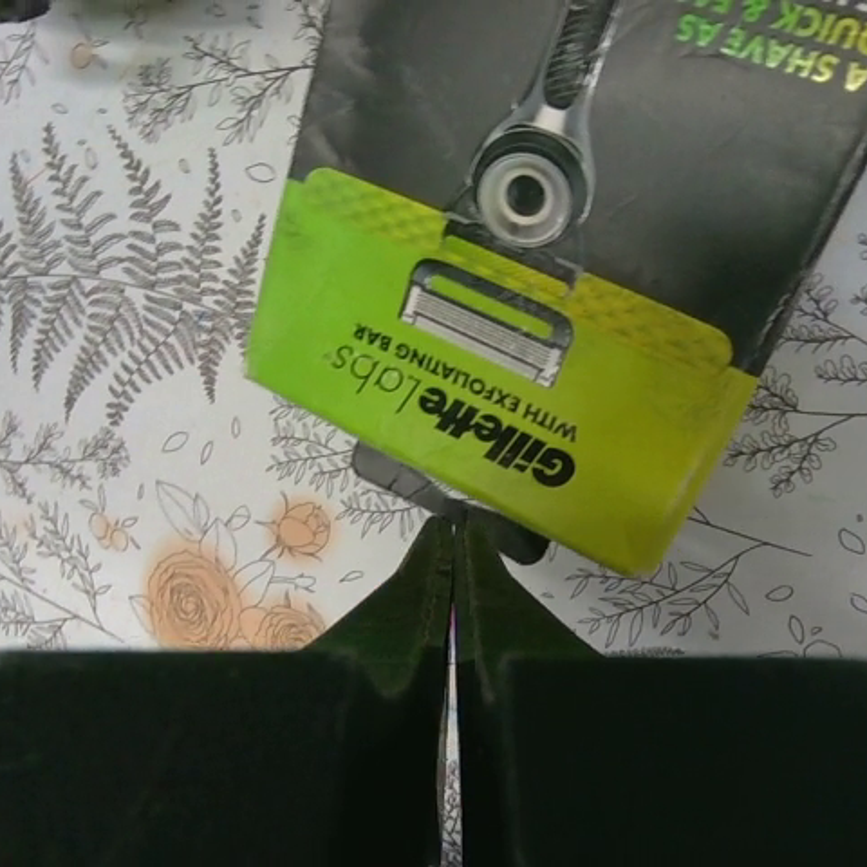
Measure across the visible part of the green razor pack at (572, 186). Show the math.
Actual span ≈ 9.6 cm
Opposite edges: (317, 63), (795, 294)
Span in the image = sqrt((795 - 317)^2 + (294 - 63)^2) = 531 px
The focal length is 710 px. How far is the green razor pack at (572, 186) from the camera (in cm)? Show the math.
Distance = focal length * actual span / span in the image = 710 * 9.6 / 531 = 12.8 cm
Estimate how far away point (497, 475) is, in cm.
14.1
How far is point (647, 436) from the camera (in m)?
0.127
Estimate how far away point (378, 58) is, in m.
0.129
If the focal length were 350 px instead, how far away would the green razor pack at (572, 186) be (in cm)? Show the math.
Distance = focal length * actual span / span in the image = 350 * 9.6 / 531 = 6.3 cm
